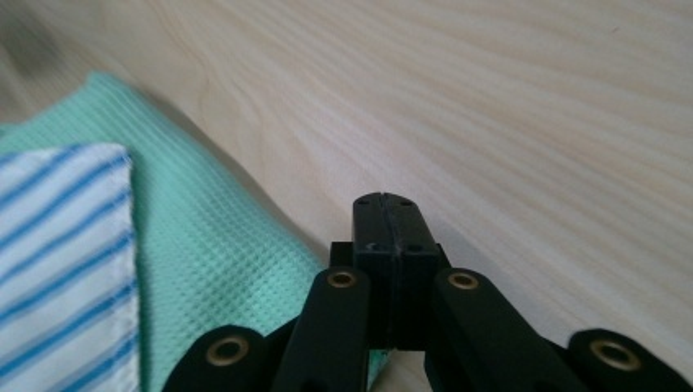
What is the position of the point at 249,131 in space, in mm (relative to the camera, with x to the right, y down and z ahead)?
(-42, -28, 153)

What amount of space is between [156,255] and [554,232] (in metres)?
0.141

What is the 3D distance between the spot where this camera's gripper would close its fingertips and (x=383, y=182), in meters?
0.027

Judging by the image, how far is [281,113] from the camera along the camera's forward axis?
0.510 ft

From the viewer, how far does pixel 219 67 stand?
171mm

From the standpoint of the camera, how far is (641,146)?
13.0 centimetres

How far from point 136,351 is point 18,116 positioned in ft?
0.489

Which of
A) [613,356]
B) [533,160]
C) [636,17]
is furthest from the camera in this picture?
[636,17]

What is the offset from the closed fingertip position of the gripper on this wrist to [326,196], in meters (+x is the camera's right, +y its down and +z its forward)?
(-0.016, -0.006, 0.024)

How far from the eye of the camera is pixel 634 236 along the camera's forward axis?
118mm

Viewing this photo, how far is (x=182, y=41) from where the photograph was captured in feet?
0.597

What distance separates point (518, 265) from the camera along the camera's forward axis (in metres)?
0.118

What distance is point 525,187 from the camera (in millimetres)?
129

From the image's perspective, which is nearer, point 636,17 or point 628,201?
point 628,201

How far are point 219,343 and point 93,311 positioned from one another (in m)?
0.098

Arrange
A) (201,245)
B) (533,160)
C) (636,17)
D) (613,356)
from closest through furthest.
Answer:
(613,356)
(201,245)
(533,160)
(636,17)

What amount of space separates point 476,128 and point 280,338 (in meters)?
0.114

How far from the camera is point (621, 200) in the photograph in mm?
123

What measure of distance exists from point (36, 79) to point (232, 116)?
0.117 metres

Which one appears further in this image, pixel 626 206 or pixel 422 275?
pixel 626 206

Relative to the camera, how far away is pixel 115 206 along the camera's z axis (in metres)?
0.138

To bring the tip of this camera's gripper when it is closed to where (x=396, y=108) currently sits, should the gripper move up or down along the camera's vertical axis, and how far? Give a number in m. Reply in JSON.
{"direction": "up", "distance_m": 0.043}

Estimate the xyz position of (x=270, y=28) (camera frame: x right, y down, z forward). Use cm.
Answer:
(-3.8, -8.4, 17.9)

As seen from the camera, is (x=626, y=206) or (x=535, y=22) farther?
(x=535, y=22)

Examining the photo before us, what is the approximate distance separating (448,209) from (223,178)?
0.084 m

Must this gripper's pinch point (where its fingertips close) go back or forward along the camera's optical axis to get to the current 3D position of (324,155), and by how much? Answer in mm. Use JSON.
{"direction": "forward", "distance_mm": 32}

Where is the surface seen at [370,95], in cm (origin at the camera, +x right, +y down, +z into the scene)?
(1.1, -4.3, 15.4)
